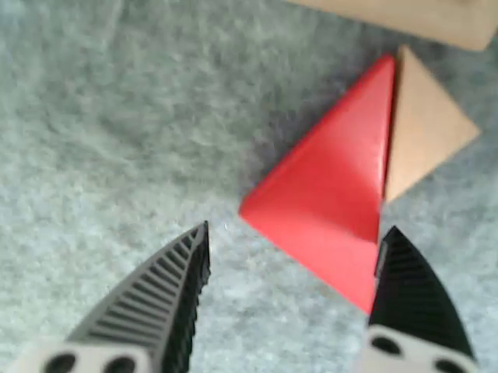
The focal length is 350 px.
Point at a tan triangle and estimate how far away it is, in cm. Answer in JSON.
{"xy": [423, 140], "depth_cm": 11.4}
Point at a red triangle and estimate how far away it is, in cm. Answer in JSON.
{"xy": [334, 209], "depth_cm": 12.4}
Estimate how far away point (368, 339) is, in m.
0.074
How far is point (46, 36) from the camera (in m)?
0.118
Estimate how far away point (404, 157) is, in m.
0.116
